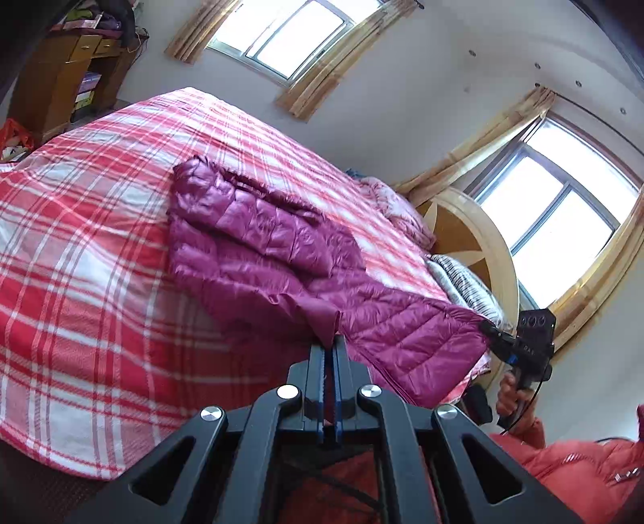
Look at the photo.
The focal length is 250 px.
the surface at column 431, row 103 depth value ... 208 cm.
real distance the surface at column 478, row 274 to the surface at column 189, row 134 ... 177 cm.
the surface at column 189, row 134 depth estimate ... 55 cm.
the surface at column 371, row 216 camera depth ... 123 cm.
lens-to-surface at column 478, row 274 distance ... 148 cm.
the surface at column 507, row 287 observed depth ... 133 cm.
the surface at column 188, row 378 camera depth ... 21 cm.
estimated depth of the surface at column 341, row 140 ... 230 cm.
